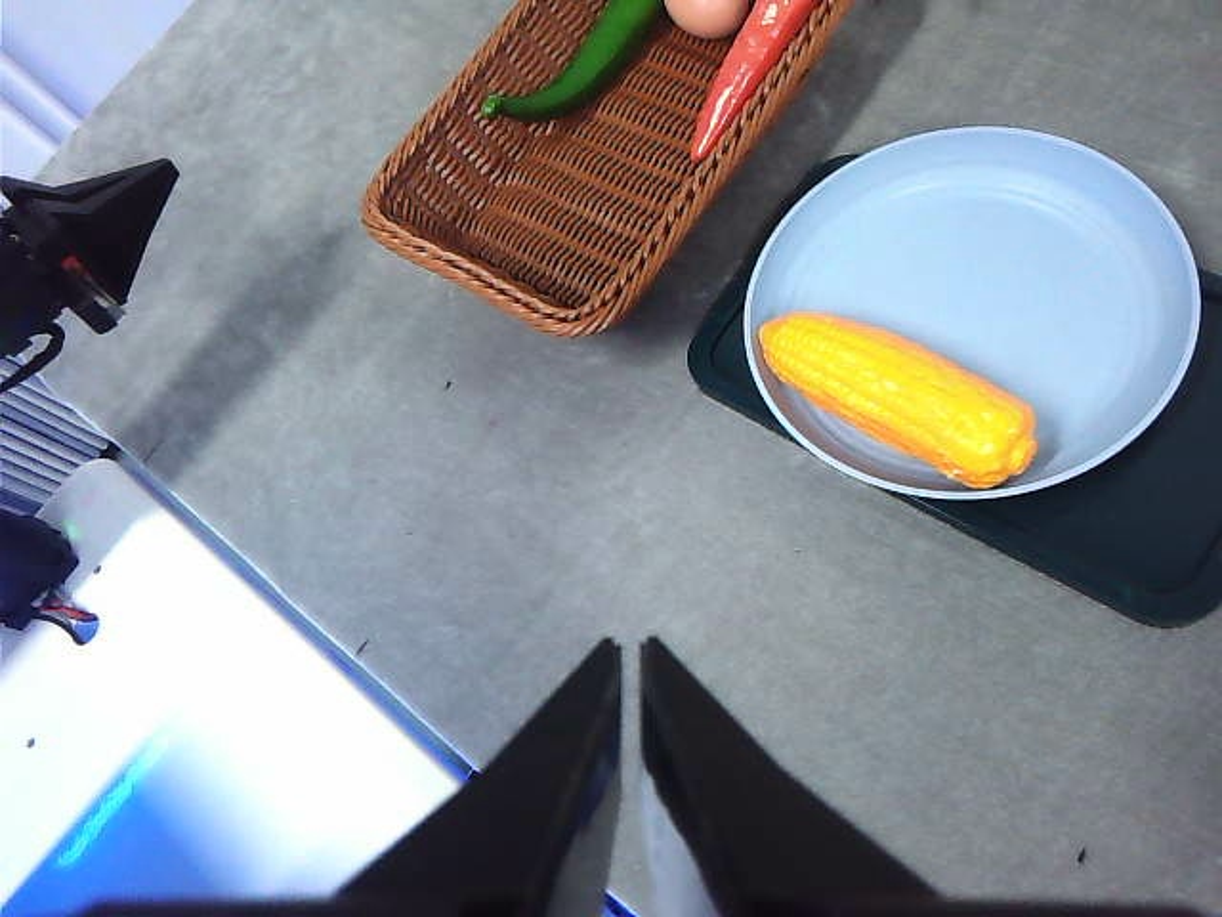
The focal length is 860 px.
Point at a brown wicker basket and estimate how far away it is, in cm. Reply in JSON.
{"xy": [552, 213], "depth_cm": 53.8}
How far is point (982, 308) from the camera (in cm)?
42.8
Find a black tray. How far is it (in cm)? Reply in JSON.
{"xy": [1146, 554], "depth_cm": 36.5}
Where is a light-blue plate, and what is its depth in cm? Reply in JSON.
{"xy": [995, 232], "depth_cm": 43.8}
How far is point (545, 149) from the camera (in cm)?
56.0
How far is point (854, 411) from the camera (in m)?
0.397
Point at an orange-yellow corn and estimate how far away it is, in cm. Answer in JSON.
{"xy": [898, 398], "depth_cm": 38.0}
